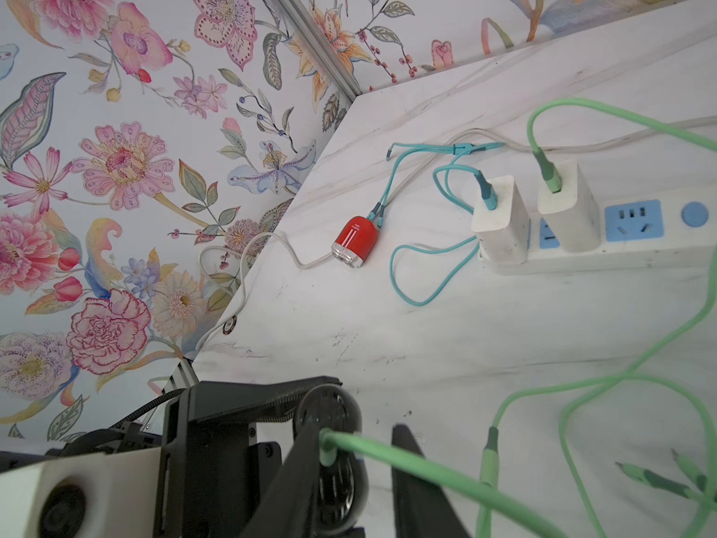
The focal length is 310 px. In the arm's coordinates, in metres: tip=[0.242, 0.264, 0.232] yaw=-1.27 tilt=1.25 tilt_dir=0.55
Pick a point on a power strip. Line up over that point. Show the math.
Power strip: pixel (716, 232)
Spot straight below the gripper: (539, 512)
Offset right in the picture ≈ 0.170 m
Offset up in the picture ≈ 0.137 m
Picture right, in the arm's axes = (cos(yaw), sin(yaw)) = (cos(-1.27), sin(-1.27)) = (0.296, -0.955)
Picture up, in the arm's axes = (-sin(yaw), cos(yaw)) = (0.955, 0.296)
Move = offset right · picture right + offset up · picture up = 0.170 · (0.296, -0.955) + 0.137 · (0.955, 0.296) = (0.181, -0.122) m
New position = tip + move = (0.242, 0.264) + (0.181, -0.122) = (0.423, 0.142) m
Length of the move = √(0.181² + (-0.122)²) = 0.218 m
Already lined up (within 0.02 m)? 0.218 ≥ 0.02, so no
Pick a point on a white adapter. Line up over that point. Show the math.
White adapter: pixel (564, 209)
Spot straight below the gripper: (539, 512)
Offset right in the picture ≈ 0.095 m
Offset up in the picture ≈ 0.158 m
Picture right, in the arm's axes = (cos(yaw), sin(yaw)) = (cos(-1.27), sin(-1.27)) = (0.296, -0.955)
Picture up, in the arm's axes = (-sin(yaw), cos(yaw)) = (0.955, 0.296)
Move = offset right · picture right + offset up · picture up = 0.095 · (0.296, -0.955) + 0.158 · (0.955, 0.296) = (0.179, -0.044) m
New position = tip + move = (0.242, 0.264) + (0.179, -0.044) = (0.421, 0.220) m
Length of the move = √(0.179² + (-0.044)²) = 0.184 m
Already lined up (within 0.02 m)? 0.184 ≥ 0.02, so no
